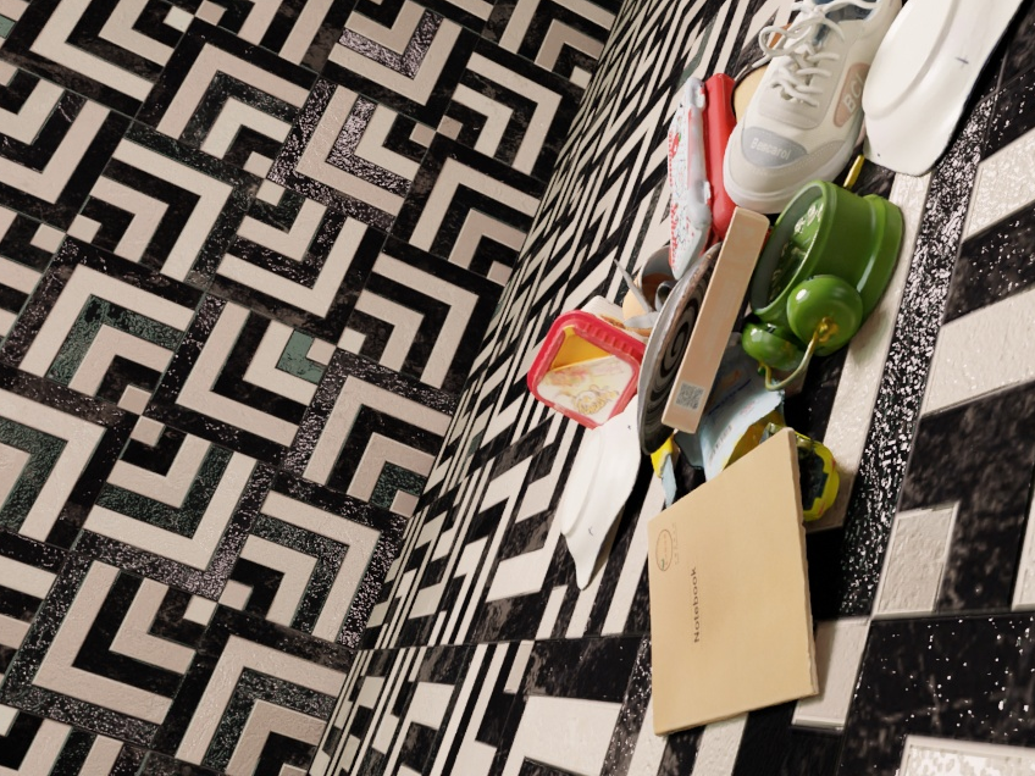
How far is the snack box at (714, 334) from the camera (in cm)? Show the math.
Endpoints: (754, 211), (677, 431)
Real size ≈ 16.6 cm
Apparent size = sqrt((754 - 677)^2 + (431 - 211)^2) = 233 px
Focal length ≈ 1120 px
Distance from the camera = focal length * real size / apparent size = 1120 * 16.6 / 233 = 79.8 cm
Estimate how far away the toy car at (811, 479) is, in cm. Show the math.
Endpoints: (769, 423), (821, 518)
Real size ≈ 6.6 cm
Apparent size = sqrt((821 - 769)^2 + (518 - 423)^2) = 108 px
Distance from the camera = focal length * real size / apparent size = 1120 * 6.6 / 108 = 68.4 cm
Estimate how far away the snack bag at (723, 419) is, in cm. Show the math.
Endpoints: (681, 450), (762, 373)
Real size ≈ 8.3 cm
Apparent size = sqrt((762 - 681)^2 + (450 - 373)^2) = 112 px
Distance from the camera = focal length * real size / apparent size = 1120 * 8.3 / 112 = 83.0 cm
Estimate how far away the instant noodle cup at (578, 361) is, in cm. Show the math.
Endpoints: (616, 321), (565, 416)
Real size ≈ 11.6 cm
Apparent size = sqrt((616 - 565)^2 + (416 - 321)^2) = 108 px
Distance from the camera = focal length * real size / apparent size = 1120 * 11.6 / 108 = 120.3 cm
